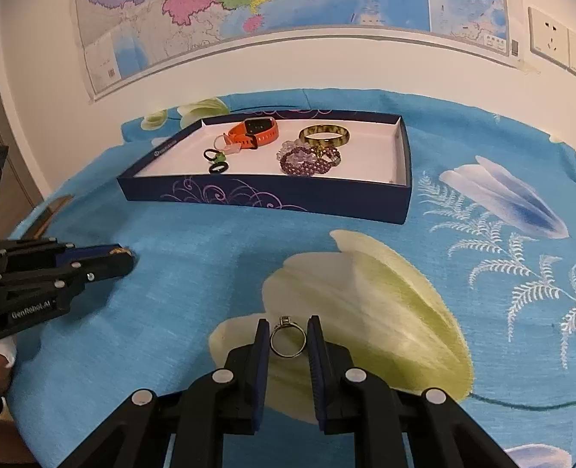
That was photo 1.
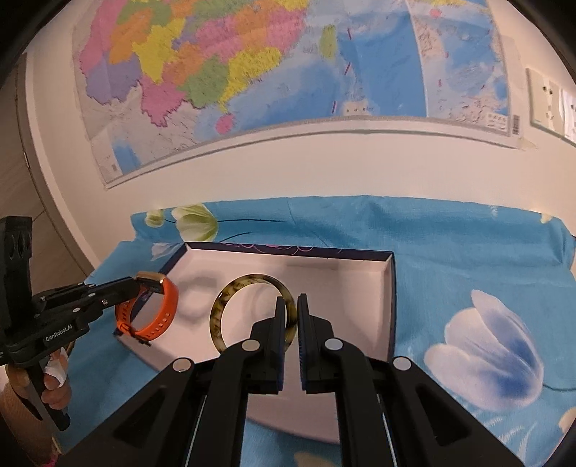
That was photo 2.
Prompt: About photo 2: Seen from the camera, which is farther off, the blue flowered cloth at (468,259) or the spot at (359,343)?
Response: the blue flowered cloth at (468,259)

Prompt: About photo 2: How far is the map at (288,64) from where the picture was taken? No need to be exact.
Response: 0.20 m

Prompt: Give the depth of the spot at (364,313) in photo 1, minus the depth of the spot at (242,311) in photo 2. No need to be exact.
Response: -0.11 m

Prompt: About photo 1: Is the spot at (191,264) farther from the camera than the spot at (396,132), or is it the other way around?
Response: the spot at (396,132)

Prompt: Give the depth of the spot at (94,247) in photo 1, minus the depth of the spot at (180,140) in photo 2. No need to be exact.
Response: -0.15 m

